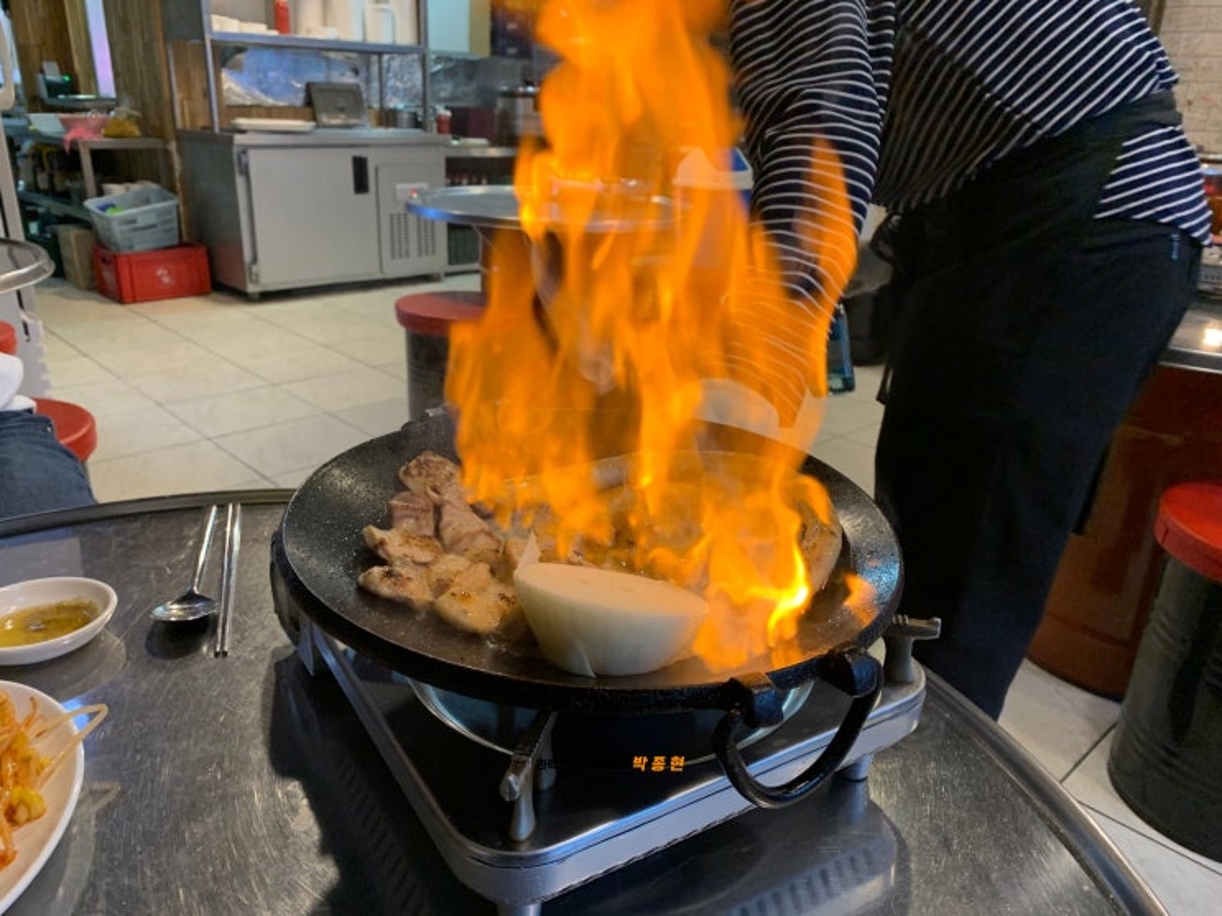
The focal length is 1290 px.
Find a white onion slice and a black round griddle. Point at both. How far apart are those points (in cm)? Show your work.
White onion slice: pixel (606, 619), depth ≈ 73.8 cm
Black round griddle: pixel (525, 670), depth ≈ 75.2 cm
Offset across the image ≈ 5.7 cm
Depth offset = 75.2 − 73.8 = 1.4 cm
Distance = √(offset across the image² + depth offset²) = √(5.7² + 1.4²) = 5.9 cm
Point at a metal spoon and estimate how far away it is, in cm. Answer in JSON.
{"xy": [191, 596], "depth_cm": 101.0}
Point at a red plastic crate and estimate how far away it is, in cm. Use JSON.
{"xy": [152, 273], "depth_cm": 397.3}
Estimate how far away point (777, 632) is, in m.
0.801
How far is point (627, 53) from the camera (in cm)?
104.0
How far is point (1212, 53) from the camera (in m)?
3.048
